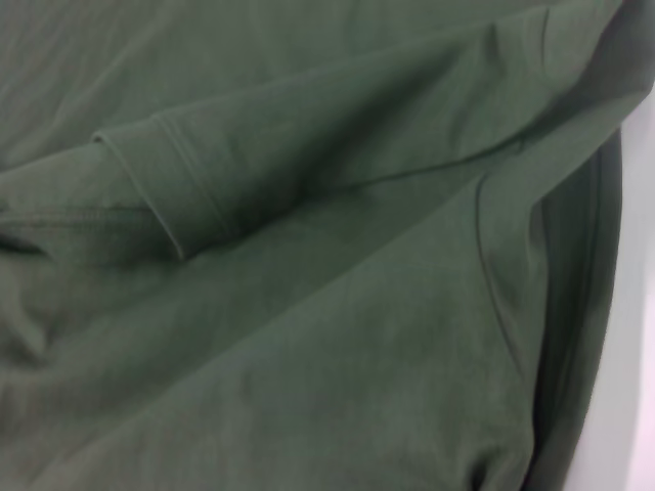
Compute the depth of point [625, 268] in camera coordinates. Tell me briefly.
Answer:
The camera is 21.7cm from point [625, 268].
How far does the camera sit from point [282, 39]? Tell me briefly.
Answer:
That's 31.4cm.
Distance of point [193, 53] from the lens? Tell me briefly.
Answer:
About 33.8cm from the camera.
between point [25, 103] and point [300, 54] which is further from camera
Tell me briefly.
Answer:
That's point [25, 103].
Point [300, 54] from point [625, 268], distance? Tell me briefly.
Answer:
Approximately 18.0cm.
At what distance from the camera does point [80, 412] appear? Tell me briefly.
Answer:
26.7cm or so.
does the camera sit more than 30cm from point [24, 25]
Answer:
yes
